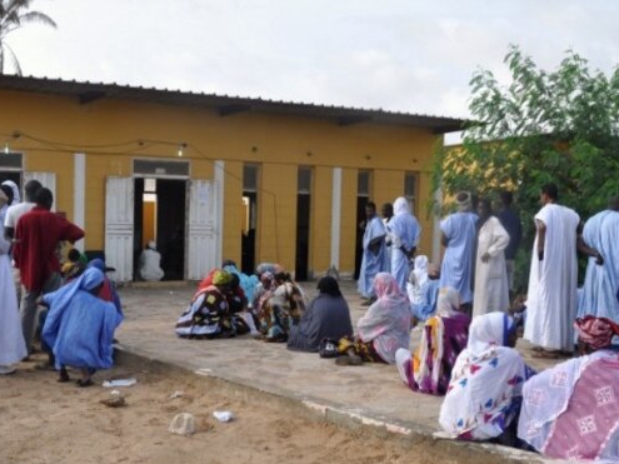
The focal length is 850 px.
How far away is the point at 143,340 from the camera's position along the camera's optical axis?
915 centimetres

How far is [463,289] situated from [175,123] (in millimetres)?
7958

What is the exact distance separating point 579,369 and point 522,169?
644 cm

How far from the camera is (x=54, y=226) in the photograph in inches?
313

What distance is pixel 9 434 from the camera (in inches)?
228

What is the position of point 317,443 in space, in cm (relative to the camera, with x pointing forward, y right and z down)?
(558, 5, 138)

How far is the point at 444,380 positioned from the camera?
648 cm

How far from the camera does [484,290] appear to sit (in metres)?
8.92

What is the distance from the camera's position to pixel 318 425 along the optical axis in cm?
588

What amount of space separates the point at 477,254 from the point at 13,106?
899cm

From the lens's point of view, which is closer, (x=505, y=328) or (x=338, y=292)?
(x=505, y=328)

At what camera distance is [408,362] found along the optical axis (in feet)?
22.3

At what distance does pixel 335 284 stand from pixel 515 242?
2.92m

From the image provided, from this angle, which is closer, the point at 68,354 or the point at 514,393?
the point at 514,393

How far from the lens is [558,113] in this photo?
1078 centimetres

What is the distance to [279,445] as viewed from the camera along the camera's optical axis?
5547 mm

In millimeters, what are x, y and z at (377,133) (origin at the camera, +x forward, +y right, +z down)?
(18441, 1474, -2155)

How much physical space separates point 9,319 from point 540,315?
503cm

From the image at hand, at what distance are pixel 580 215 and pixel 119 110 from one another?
8.76m

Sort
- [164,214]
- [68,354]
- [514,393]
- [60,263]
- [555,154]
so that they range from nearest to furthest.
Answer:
[514,393] → [68,354] → [60,263] → [555,154] → [164,214]

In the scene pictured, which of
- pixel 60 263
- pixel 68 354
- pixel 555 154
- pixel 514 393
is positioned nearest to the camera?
pixel 514 393

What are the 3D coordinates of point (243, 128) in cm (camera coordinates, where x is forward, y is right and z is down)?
(1694, -132, -207)

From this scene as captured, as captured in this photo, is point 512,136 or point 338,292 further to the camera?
point 512,136
